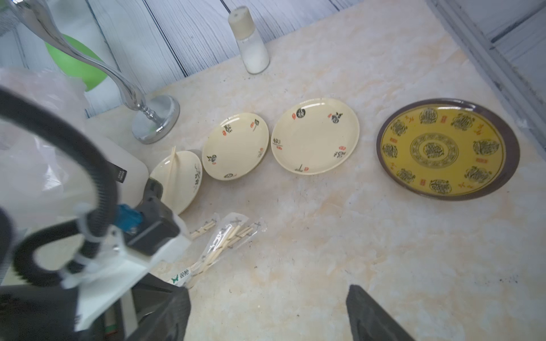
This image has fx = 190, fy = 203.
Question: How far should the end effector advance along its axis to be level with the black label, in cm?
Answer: 28.6 cm ahead.

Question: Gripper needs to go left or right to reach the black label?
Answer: Left, judging by the image.

